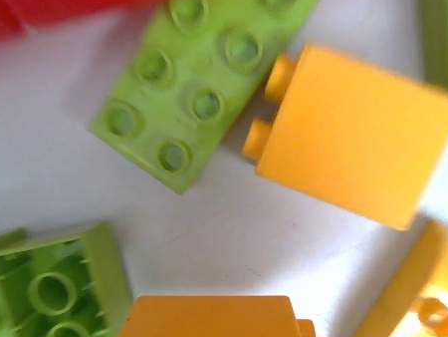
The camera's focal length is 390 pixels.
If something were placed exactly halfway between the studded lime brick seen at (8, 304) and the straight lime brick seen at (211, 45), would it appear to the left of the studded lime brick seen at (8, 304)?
no
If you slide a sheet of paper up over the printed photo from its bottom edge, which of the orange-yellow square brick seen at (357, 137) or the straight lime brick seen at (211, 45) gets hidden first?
the orange-yellow square brick
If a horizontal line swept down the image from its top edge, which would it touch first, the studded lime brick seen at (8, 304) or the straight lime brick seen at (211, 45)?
the straight lime brick
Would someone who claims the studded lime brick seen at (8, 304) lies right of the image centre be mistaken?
yes
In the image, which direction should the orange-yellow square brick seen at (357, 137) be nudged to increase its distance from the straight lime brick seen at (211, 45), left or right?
right
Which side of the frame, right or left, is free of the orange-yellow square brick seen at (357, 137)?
left
